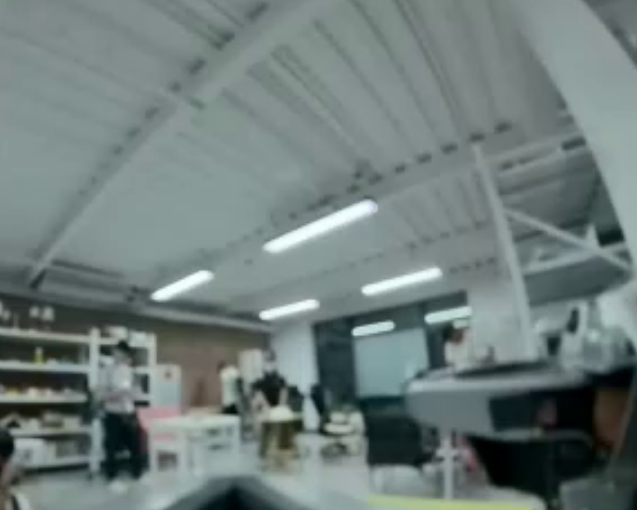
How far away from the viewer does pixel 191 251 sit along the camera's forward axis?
410.9cm

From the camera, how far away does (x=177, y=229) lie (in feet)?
11.631

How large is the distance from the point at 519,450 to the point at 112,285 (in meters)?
5.126

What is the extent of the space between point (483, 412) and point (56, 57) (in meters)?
2.292

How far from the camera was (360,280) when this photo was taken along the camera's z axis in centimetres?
553.3

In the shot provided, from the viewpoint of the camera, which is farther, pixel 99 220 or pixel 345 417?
pixel 345 417

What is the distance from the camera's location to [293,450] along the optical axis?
12.586 ft

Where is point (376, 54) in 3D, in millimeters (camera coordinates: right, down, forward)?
(392, -1218, 2017)

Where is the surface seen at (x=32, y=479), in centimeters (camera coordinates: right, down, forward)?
(-313.0, 250.9, 235.1)

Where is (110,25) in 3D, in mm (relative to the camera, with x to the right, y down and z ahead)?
(-992, -1265, 1418)

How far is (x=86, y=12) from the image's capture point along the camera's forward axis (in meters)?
1.295

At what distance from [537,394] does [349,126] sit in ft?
8.686

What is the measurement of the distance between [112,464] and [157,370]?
197.4 centimetres

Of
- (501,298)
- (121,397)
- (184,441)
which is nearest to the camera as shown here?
(184,441)

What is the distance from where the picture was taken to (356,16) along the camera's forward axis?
1.759 metres

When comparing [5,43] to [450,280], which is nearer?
[5,43]

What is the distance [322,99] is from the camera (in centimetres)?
230.0

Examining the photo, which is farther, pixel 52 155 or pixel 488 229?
pixel 488 229

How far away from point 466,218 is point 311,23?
321.8 cm

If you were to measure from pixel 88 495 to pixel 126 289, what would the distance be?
2.967m

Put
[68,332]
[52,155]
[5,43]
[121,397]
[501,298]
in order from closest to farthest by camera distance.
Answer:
[5,43] < [52,155] < [121,397] < [68,332] < [501,298]

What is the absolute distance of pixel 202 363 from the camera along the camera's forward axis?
219.45 inches

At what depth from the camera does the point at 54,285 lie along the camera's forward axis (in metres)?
3.641
